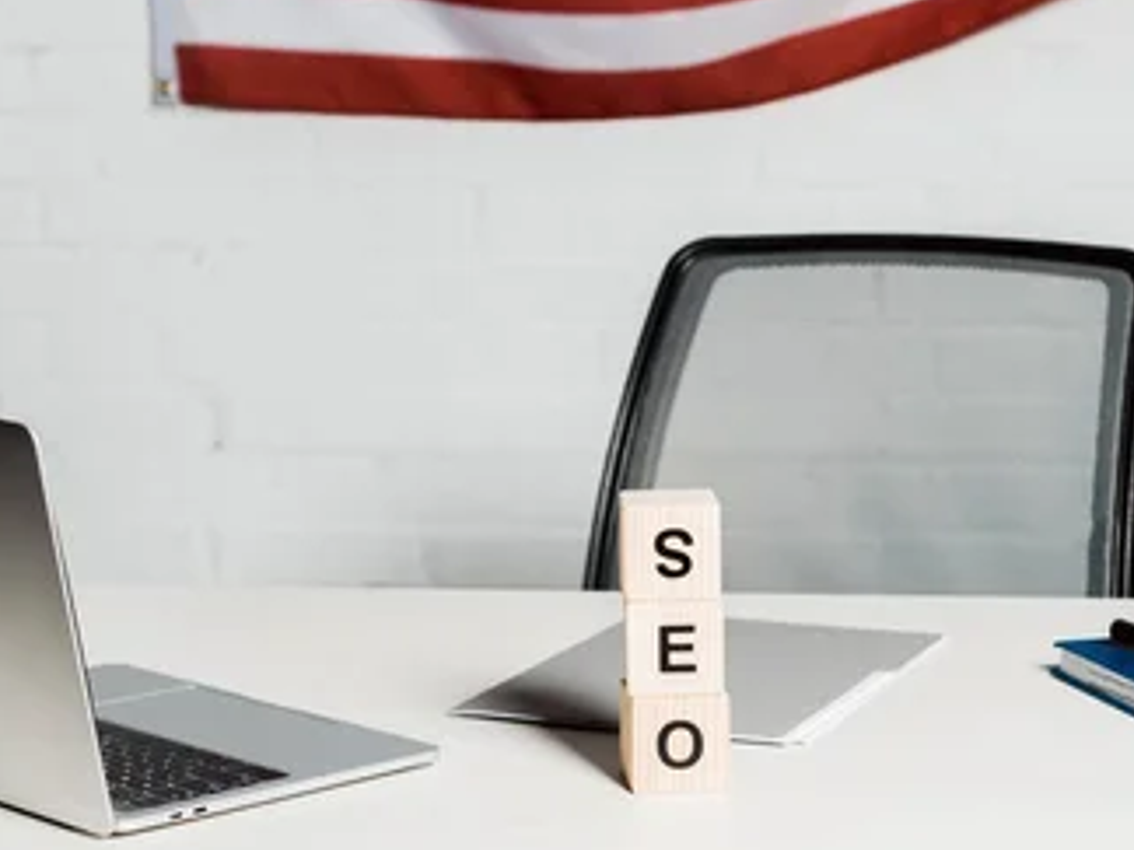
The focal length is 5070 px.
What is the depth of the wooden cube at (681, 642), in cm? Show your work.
Opposite edges: (623, 646), (725, 646)
Real span ≈ 5.1 cm
Span in pixels = 725 - 623 = 102 px
Distance = focal length * real span / span in pixels = 5070 * 5.1 / 102 = 253.5 cm
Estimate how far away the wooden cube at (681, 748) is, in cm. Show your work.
Opposite edges: (619, 741), (730, 741)
Real span ≈ 5.6 cm
Span in pixels = 730 - 619 = 111 px
Distance = focal length * real span / span in pixels = 5070 * 5.6 / 111 = 255.8 cm
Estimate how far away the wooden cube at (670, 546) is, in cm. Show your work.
Opposite edges: (675, 489), (674, 600)
Real span ≈ 5.6 cm
Span in pixels = sqrt((675 - 674)^2 + (600 - 489)^2) = 111 px
Distance = focal length * real span / span in pixels = 5070 * 5.6 / 111 = 255.8 cm
